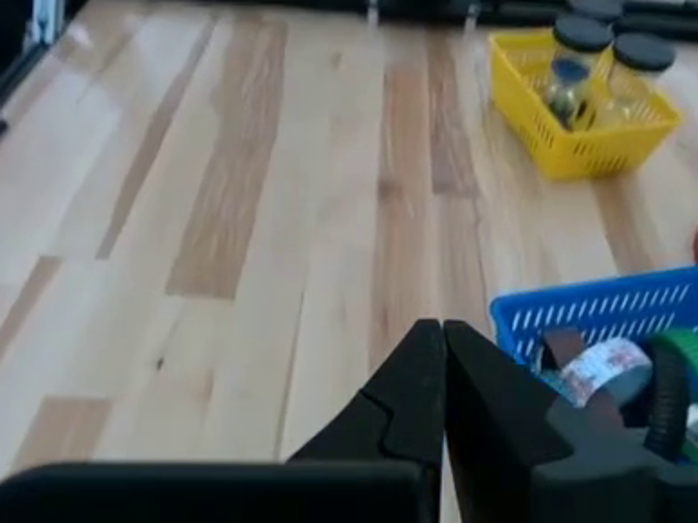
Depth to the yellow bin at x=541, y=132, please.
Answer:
18.0 in
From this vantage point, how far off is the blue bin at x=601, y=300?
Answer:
13.1 in
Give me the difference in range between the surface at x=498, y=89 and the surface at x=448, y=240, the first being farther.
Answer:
3.5 in
